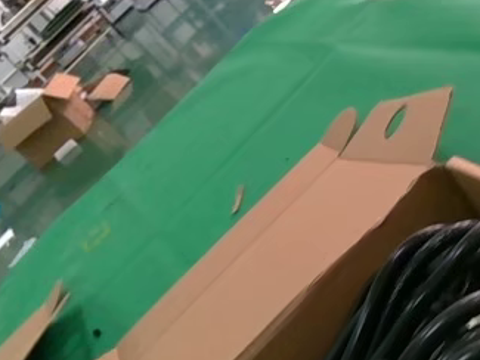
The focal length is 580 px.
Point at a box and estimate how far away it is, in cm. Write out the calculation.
Location: (58, 117)
Opposite edges: (18, 153), (80, 96)
Size in pixels = √((80 − 18)² + (153 − 96)²) = 84 px
Actual size ≈ 60.1 cm
Depth = focal length × actual size ÷ size in pixels = 580 × 60.1 ÷ 84 = 415.0 cm
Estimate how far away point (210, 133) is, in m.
0.67
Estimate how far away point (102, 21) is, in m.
6.61
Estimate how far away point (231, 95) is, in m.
0.72
